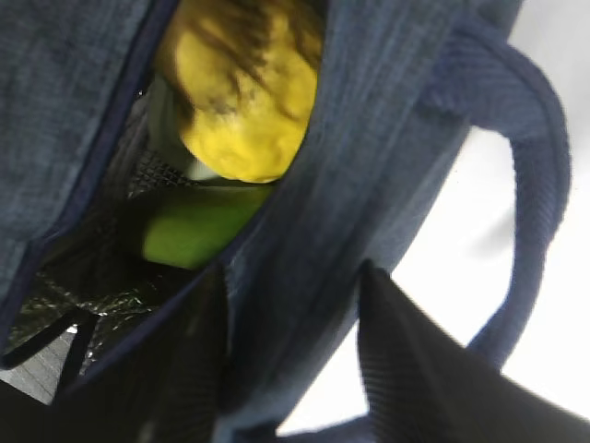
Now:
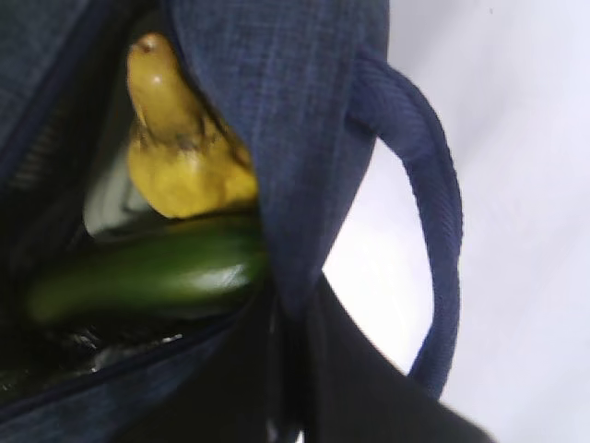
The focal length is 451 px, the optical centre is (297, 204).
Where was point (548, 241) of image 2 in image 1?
out of view
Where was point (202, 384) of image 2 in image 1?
on the gripper
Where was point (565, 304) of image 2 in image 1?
out of view
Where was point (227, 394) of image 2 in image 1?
on the gripper
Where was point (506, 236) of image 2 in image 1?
out of view
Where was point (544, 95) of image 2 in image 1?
out of view
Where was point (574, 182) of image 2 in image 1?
out of view
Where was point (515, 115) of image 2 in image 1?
out of view
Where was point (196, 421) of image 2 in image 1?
on the gripper
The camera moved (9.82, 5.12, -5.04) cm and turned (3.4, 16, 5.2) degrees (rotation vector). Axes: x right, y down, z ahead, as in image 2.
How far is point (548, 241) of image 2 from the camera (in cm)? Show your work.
Same point in image 1: out of view, so can't triangulate
Depth ≈ 31.4 cm
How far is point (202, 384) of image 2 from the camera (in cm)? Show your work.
Same point in image 1: it moves with the camera, so can't triangulate
Depth ≈ 7.0 cm
